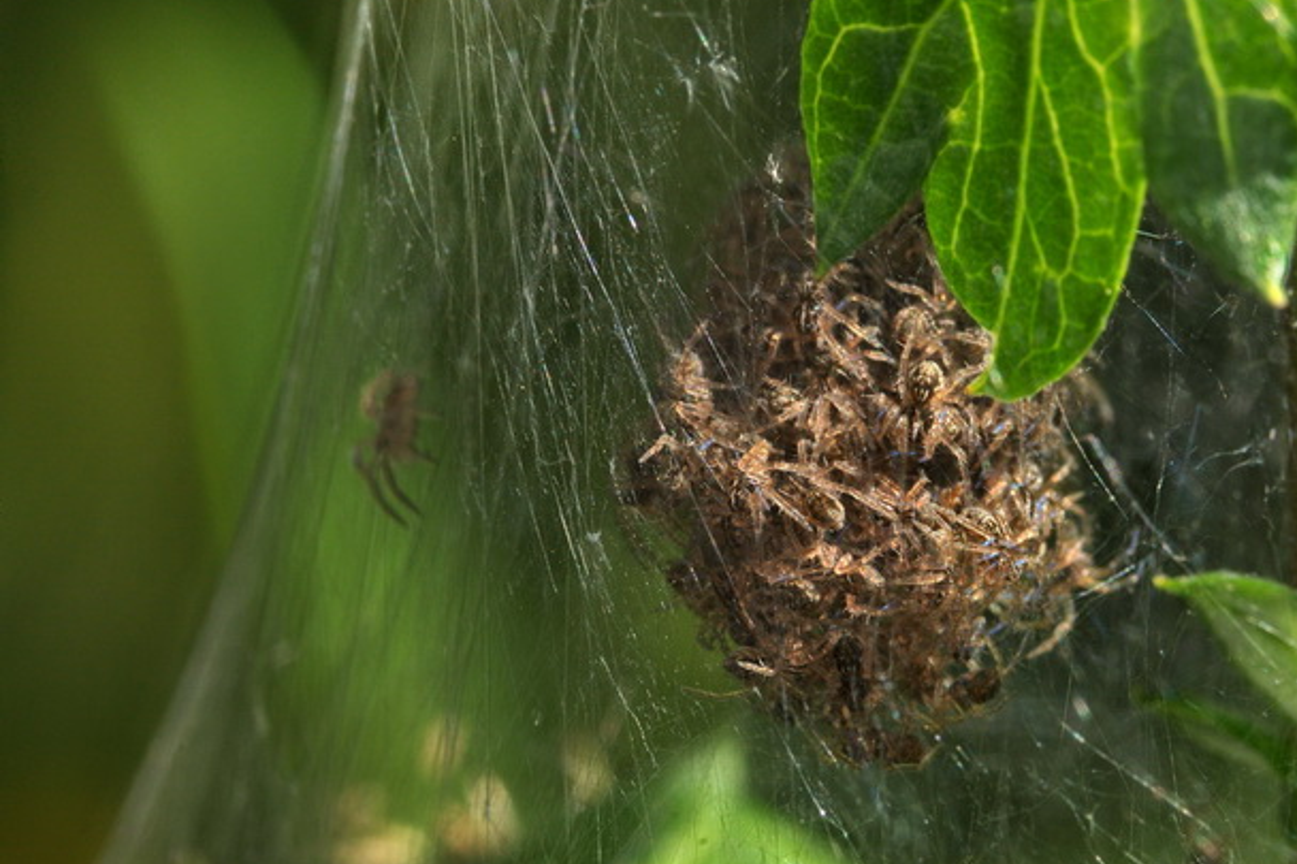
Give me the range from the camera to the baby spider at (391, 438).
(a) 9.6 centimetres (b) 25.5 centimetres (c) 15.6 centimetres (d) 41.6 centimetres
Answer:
a
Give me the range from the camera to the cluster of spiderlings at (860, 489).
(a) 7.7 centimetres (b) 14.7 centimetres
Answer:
a
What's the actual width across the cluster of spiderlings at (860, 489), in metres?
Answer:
0.020 metres.
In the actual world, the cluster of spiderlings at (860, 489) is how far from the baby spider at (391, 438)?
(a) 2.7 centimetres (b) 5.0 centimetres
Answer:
a
